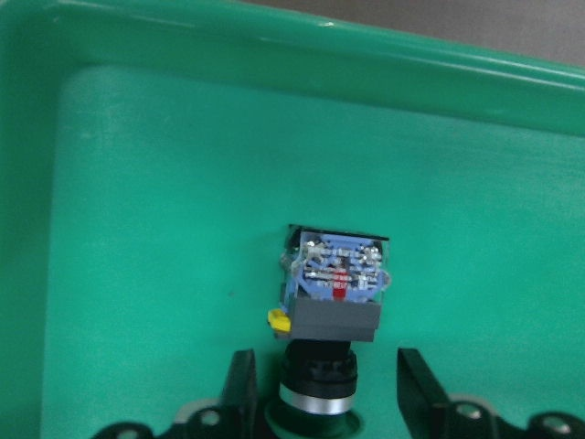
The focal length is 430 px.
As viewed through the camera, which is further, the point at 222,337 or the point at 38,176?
the point at 222,337

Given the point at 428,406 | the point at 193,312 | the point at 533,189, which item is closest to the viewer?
the point at 428,406

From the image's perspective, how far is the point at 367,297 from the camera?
6.13 inches

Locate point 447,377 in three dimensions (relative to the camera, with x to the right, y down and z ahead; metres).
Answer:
(0.047, 0.049, 0.131)

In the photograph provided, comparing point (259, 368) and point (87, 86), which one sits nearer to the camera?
point (87, 86)

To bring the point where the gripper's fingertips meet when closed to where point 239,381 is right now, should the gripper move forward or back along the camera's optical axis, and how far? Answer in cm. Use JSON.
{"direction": "back", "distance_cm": 3.0}

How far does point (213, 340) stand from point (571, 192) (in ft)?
0.575

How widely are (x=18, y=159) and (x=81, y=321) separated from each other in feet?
0.210

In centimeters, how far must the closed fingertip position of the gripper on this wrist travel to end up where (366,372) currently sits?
3.7

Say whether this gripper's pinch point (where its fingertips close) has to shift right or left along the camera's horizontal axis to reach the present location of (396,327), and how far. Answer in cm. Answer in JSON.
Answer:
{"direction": "right", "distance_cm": 3.4}

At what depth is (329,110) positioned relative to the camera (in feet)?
0.562

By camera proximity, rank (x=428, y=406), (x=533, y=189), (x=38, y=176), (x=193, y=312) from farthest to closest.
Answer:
1. (x=533, y=189)
2. (x=193, y=312)
3. (x=38, y=176)
4. (x=428, y=406)

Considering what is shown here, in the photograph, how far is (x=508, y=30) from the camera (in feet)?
0.610

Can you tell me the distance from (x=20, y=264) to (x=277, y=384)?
0.110 metres

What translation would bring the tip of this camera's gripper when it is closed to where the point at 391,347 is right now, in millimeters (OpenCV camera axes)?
(32, 0, 30)

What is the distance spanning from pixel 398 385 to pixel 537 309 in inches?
3.47

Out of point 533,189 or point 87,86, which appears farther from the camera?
point 533,189

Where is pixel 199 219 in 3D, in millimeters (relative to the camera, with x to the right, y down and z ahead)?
(-37, 0, 168)

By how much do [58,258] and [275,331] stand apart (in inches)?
3.38

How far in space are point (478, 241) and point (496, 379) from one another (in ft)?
0.220

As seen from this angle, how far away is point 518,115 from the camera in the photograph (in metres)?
0.179

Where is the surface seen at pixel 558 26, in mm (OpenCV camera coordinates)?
(119, -87, 190)

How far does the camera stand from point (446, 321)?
193mm

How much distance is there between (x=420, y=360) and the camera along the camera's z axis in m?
0.152

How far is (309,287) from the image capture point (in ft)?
0.498

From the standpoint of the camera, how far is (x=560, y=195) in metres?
0.196

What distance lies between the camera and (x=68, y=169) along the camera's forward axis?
0.514 ft
